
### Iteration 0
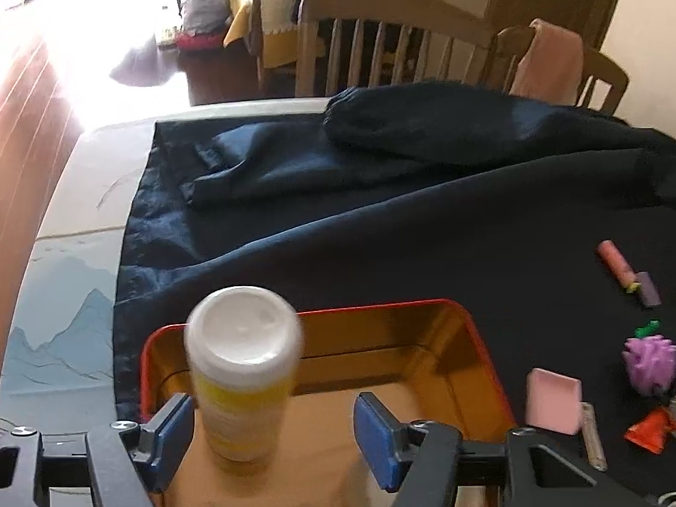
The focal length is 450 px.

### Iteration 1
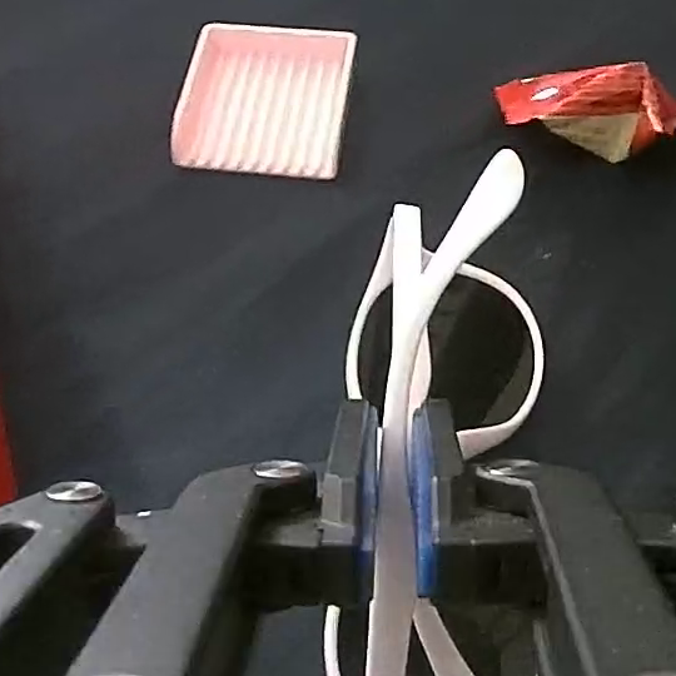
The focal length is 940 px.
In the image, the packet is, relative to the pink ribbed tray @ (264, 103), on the right.
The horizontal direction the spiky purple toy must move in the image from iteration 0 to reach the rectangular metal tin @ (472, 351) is left.
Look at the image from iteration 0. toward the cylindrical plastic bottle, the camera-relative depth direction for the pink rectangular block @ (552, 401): closer
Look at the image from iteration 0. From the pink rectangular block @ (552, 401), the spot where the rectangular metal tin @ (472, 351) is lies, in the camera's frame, 88 mm left, 44 mm up and 36 mm back.
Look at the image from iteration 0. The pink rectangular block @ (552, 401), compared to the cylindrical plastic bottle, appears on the right side in the image.
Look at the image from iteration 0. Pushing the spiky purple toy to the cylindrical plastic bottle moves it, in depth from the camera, closer
